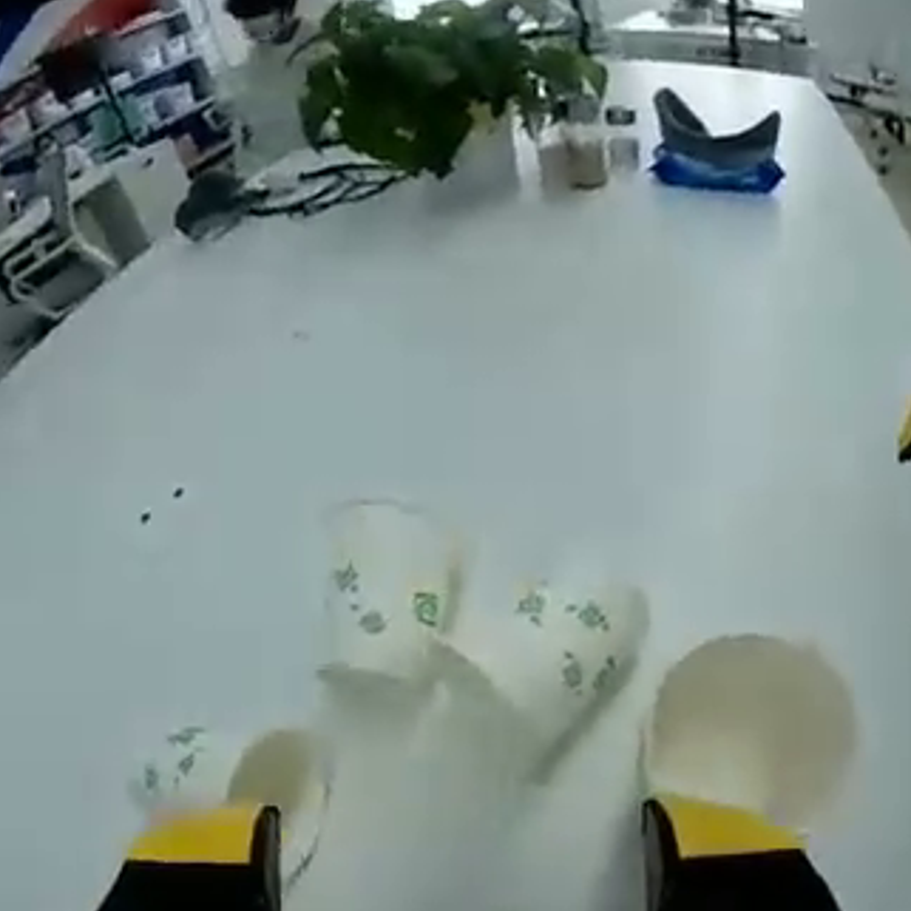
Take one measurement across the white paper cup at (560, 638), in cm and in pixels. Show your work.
True size ≈ 6.0 cm
Edge pixels: (518, 592), (610, 693)
Size in the image = √((610 - 518)² + (693 - 592)²) = 137 px
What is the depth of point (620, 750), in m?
0.264
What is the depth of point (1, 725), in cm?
33.4
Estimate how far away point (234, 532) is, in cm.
40.2
